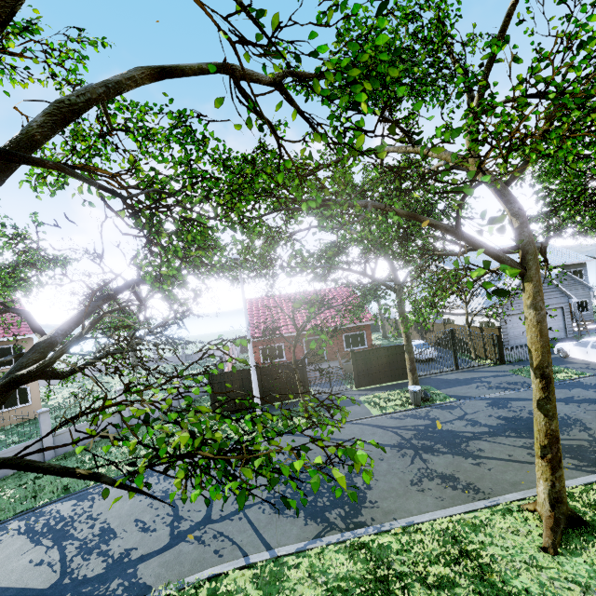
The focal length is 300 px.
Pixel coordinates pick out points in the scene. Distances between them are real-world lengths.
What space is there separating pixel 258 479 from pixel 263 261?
960cm

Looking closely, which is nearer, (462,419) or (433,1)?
(433,1)

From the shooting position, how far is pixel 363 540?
7.62 metres

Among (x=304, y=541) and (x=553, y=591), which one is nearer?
(x=553, y=591)

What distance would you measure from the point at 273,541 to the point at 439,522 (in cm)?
446

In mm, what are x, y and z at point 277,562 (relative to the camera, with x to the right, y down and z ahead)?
(-496, 6557, 7375)

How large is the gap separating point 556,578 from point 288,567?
5.64 meters

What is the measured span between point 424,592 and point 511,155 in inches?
358

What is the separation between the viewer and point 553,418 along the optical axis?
7293 millimetres

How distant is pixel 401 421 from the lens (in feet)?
46.7

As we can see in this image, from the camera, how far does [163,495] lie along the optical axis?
35.4ft

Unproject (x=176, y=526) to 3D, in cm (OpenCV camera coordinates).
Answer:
(-372, 700, 912)

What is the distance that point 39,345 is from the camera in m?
4.84

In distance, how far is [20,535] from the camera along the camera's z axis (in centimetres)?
972

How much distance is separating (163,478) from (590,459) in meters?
15.2

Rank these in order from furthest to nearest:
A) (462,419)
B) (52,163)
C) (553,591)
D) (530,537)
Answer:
(462,419) → (530,537) → (553,591) → (52,163)

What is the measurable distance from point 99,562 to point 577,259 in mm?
44864

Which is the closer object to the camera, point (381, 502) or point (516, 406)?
point (381, 502)

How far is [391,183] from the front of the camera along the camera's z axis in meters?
9.69

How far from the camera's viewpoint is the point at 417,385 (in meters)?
17.0

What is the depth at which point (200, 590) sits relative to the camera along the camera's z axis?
6.85 m

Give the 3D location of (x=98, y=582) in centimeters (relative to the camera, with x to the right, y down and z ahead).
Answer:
(-502, 716, 750)

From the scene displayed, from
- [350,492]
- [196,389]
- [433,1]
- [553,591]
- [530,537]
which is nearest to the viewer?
[350,492]
